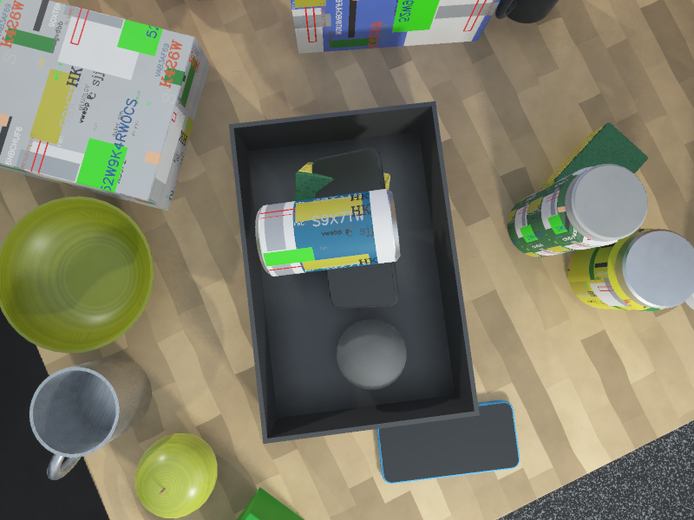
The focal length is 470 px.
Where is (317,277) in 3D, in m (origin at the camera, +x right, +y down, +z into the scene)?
(-0.033, 0.019, 0.514)

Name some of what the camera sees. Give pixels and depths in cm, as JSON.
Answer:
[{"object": "ball", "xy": [371, 354], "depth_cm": 44.1}, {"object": "can", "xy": [328, 233], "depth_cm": 40.0}, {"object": "jar", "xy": [579, 211], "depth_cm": 38.0}, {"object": "mug", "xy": [88, 408], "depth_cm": 49.8}]

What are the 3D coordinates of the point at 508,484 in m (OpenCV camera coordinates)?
(0.173, 0.239, 0.505)

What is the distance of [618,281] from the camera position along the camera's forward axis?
0.43m

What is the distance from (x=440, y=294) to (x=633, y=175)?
21.4cm

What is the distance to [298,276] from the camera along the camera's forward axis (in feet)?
1.69

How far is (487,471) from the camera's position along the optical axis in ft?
1.63

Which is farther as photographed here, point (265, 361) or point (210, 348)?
point (210, 348)

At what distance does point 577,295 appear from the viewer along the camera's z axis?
513mm

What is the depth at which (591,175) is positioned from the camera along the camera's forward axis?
1.255ft

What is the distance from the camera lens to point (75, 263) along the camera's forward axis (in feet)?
1.67

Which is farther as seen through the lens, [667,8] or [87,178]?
[667,8]

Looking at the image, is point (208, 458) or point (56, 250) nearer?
point (208, 458)

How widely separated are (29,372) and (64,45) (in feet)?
2.56

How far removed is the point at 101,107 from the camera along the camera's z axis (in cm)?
46.8

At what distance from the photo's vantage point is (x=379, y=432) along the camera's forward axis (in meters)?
0.50

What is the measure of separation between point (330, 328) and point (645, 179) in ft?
1.28
